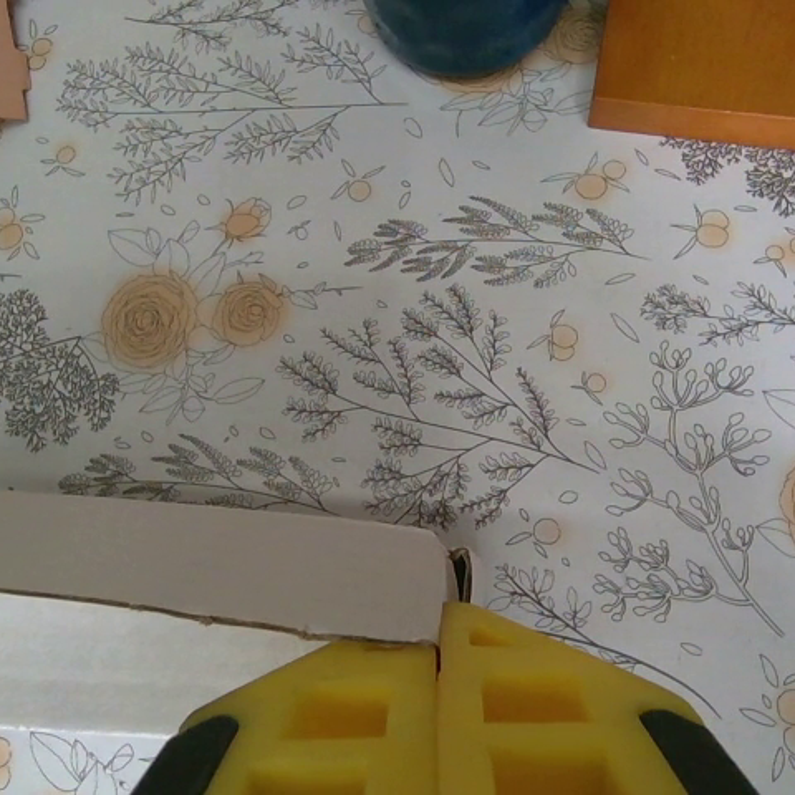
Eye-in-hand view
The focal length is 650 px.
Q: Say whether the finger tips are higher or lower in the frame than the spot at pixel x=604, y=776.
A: higher
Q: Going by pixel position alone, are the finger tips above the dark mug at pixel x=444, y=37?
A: no
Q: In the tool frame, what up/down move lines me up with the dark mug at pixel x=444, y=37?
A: 9.2 centimetres up
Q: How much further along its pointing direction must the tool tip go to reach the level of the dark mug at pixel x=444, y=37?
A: 19.9 centimetres
